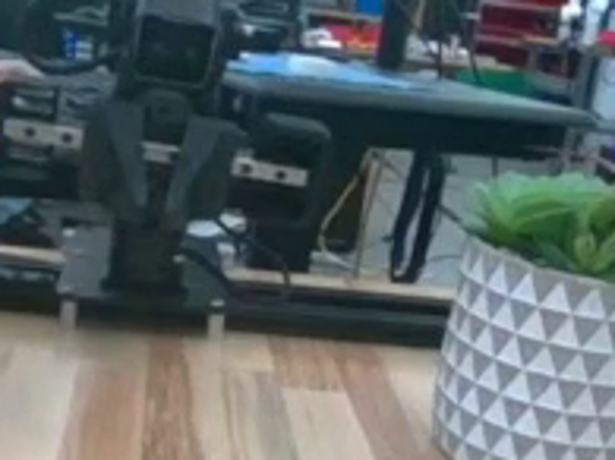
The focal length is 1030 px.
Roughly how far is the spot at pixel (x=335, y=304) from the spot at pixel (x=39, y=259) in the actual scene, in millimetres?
241

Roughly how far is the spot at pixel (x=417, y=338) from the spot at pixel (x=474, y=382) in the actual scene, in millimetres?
229

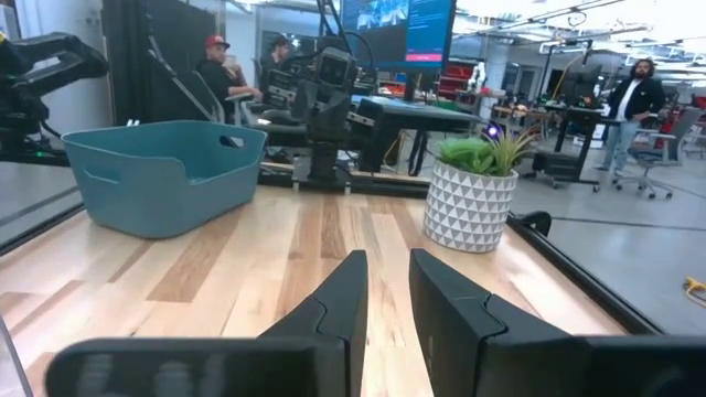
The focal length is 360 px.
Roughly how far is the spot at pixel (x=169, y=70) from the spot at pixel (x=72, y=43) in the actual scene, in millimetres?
249

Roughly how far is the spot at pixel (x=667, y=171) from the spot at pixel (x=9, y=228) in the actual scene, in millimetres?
6913

